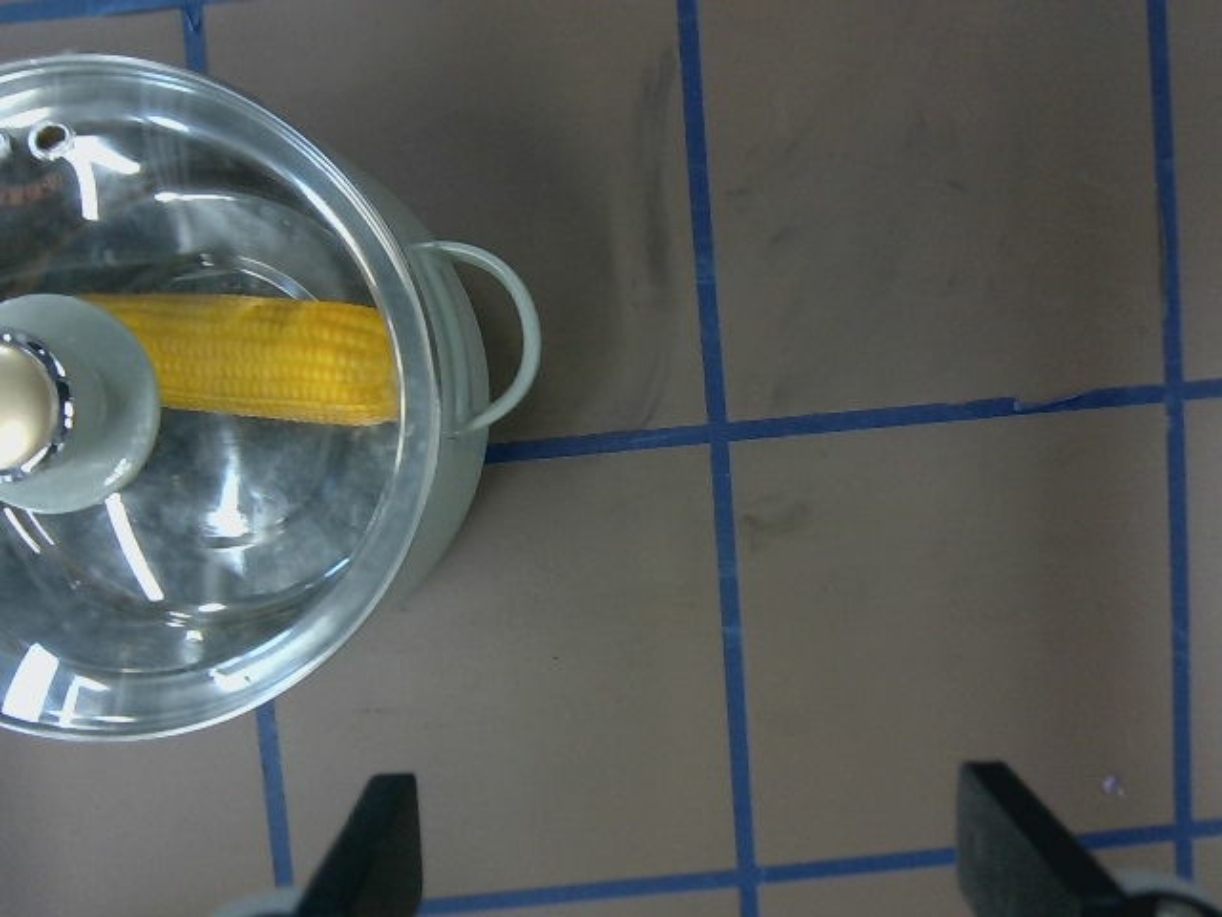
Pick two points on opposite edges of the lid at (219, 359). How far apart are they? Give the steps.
True size ≈ 22.3 cm
Edges: (219, 86), (219, 719)
Size in pixels = 719 - 86 = 633 px
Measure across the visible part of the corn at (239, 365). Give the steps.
True size ≈ 4.7 cm
Edges: (236, 414), (244, 297)
Size in pixels = √((244 - 236)² + (414 - 297)²) = 117 px
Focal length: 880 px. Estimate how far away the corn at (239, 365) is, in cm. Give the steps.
Depth = focal length × true size / size in pixels = 880 × 4.7 / 117 = 35.4 cm
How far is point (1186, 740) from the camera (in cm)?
46.6
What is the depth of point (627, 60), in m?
0.432
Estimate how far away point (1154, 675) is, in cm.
46.3
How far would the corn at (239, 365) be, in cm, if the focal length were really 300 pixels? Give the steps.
Depth = focal length × true size / size in pixels = 300 × 4.7 / 117 = 12.1 cm
